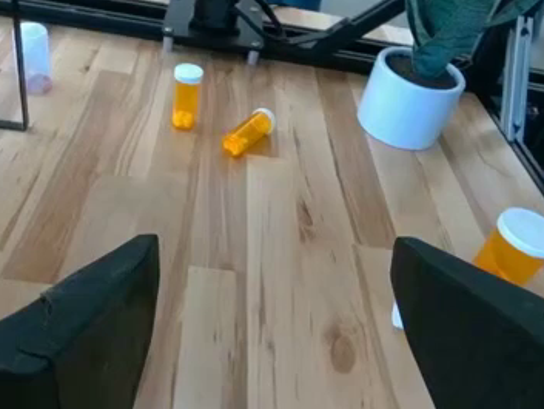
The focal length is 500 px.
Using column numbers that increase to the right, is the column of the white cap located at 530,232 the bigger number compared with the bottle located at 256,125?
yes
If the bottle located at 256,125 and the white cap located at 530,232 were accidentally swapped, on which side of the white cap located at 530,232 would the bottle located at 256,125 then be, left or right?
right
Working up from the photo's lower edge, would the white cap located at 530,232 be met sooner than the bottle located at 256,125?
yes
